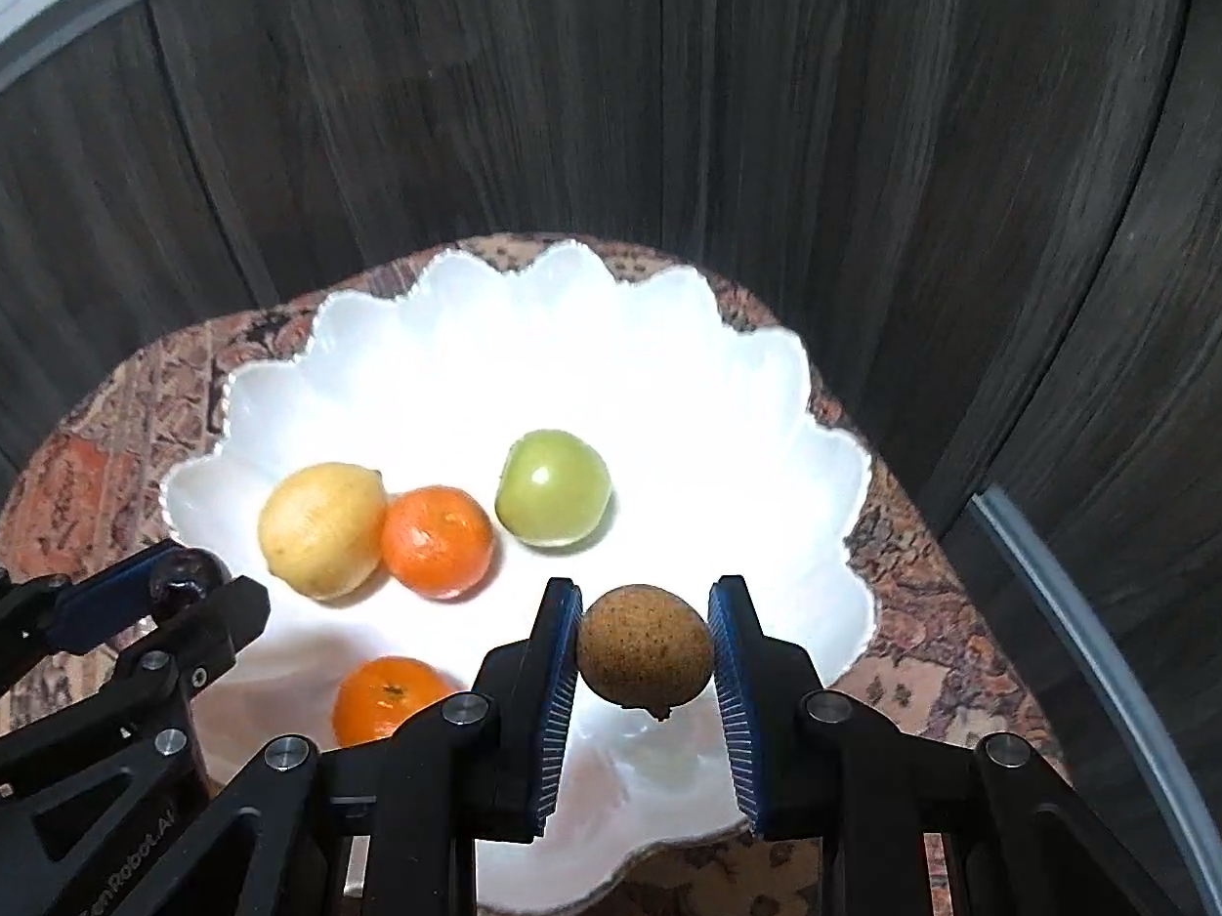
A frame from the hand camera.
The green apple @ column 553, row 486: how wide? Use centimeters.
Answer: 4
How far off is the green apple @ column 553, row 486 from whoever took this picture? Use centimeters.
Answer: 23
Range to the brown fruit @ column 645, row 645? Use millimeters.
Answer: 104
